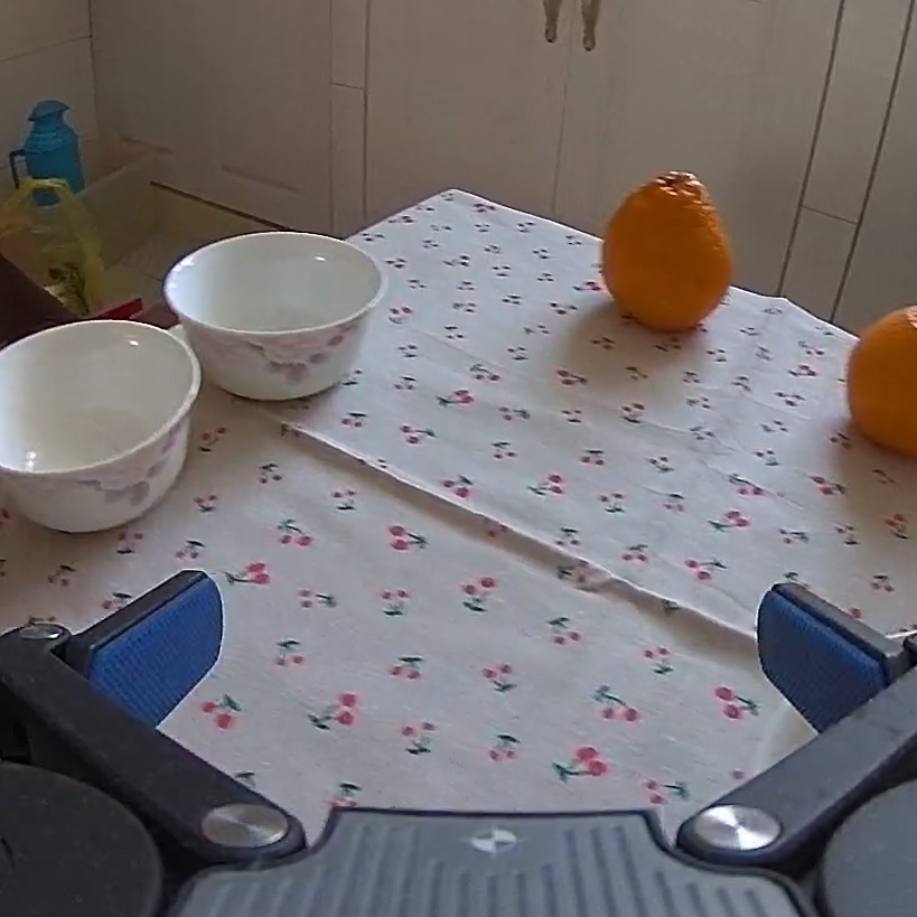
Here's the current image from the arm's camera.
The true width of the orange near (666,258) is 7.9 centimeters.
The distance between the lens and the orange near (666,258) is 46.7 centimeters.
